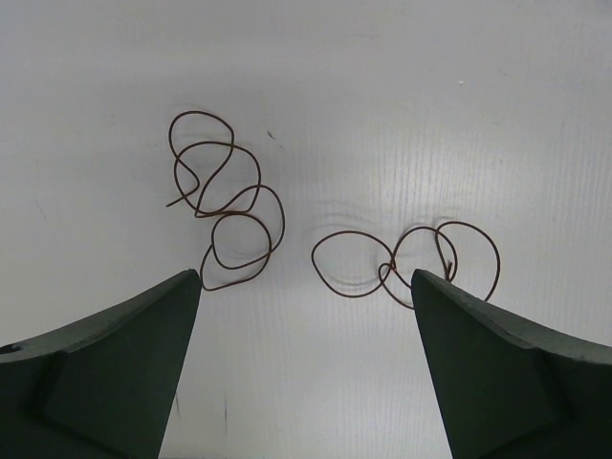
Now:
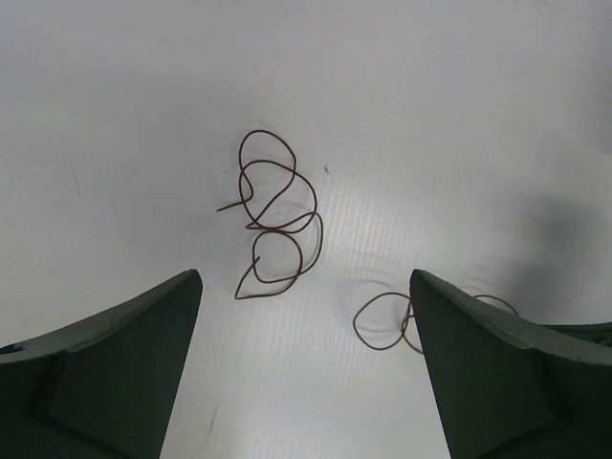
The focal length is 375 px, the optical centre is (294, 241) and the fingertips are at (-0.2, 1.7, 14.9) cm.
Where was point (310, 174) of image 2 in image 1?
[251, 144]
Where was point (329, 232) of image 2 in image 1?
[287, 194]
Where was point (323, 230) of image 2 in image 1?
[280, 199]
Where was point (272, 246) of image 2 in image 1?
[235, 230]
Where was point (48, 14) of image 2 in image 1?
out of view
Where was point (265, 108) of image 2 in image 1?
[190, 89]
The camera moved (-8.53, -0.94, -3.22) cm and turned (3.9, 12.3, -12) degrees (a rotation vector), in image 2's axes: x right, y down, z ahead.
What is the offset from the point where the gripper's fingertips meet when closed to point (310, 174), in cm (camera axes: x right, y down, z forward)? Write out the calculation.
Same point in image 1: (251, 144)
Lens distortion: small
Without the rotation = (251, 144) rotated by (-3.9, -12.3, 12) degrees = (188, 152)
Shift in x = 188 - 310 = -122 px
Pixels from centre = 188 - 294 = -106 px
Depth = (focal length * move right - pixels from centre * move ahead) / shift = (375 * (-8.53) - (-106) * (-3.22)) / (-122) = (-3198.75 - 341.32) / (-122) = -3540.07 / (-122) = 29.0 cm
Right of the camera = (x - centre x) * depth / focal length = (310 - 294) * 29.0 / 375 = 1.2 cm
Down from the camera = (y - centre y) * depth / focal length = (174 - 241) * 29.0 / 375 = -5.2 cm
Offset = (right, down, depth) - fingertips = (1.2, -5.2, 29.0) - (-0.2, 1.7, 14.9) = (1.4, -6.9, 14.1) cm
Between the fingers? no
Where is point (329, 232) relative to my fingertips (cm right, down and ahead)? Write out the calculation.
Same point in image 1: (287, 194)
Lens distortion: small
Without the rotation = (287, 194) rotated by (-3.9, -12.3, 12) degrees = (213, 210)
Shift in x = 213 - 329 = -116 px
Pixels from centre = 213 - 294 = -81 px
Depth = (focal length * move right - pixels from centre * move ahead) / shift = (375 * (-8.53) - (-81) * (-3.22)) / (-116) = (-3198.75 - 260.82) / (-116) = -3459.57 / (-116) = 29.8 cm
Right of the camera = (x - centre x) * depth / focal length = (329 - 294) * 29.8 / 375 = 2.8 cm
Down from the camera = (y - centre y) * depth / focal length = (232 - 241) * 29.8 / 375 = -0.7 cm
Offset = (right, down, depth) - fingertips = (2.8, -0.7, 29.8) - (-0.2, 1.7, 14.9) = (3.0, -2.4, 14.9) cm
Between the fingers? no
